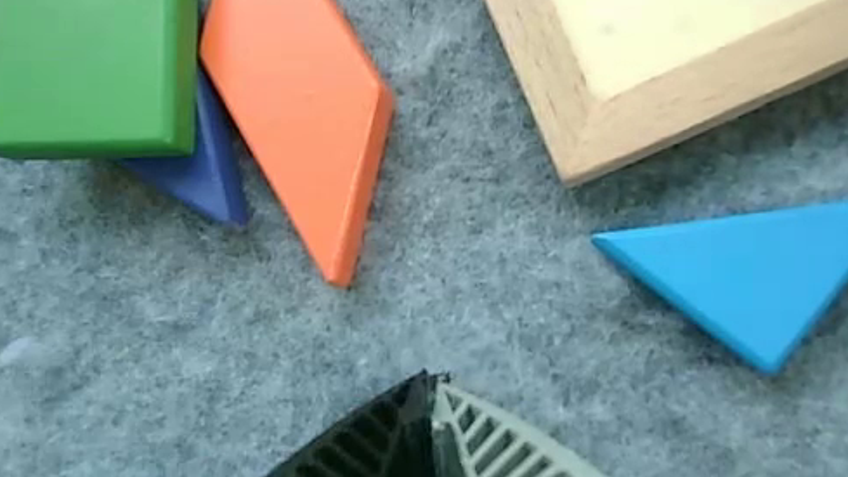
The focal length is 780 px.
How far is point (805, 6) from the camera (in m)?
0.119
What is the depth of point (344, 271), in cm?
12.8
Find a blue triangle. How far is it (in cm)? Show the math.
Location: (762, 271)
Opposite edges: (751, 213), (773, 371)
Span in the image = √((773 − 751)² + (371 − 213)²) = 160 px
True span ≈ 2.3 cm
Depth = focal length × true span / span in the image = 780 × 2.3 / 160 = 11.2 cm
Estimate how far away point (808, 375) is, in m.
0.118
